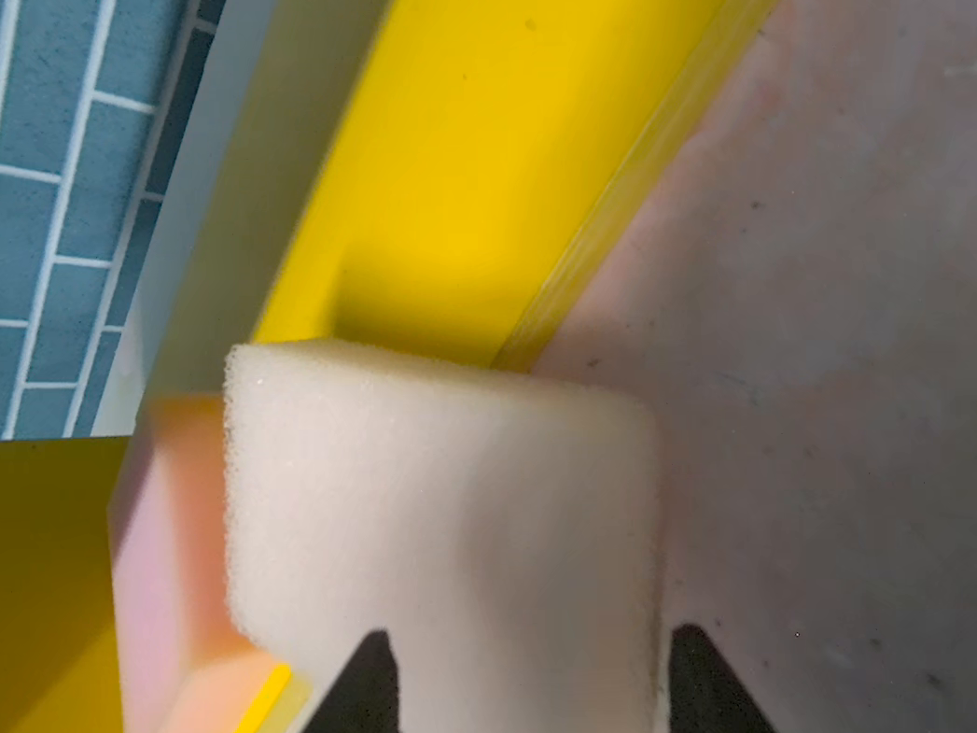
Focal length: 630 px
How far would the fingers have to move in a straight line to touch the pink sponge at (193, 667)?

Something like 14.0cm.

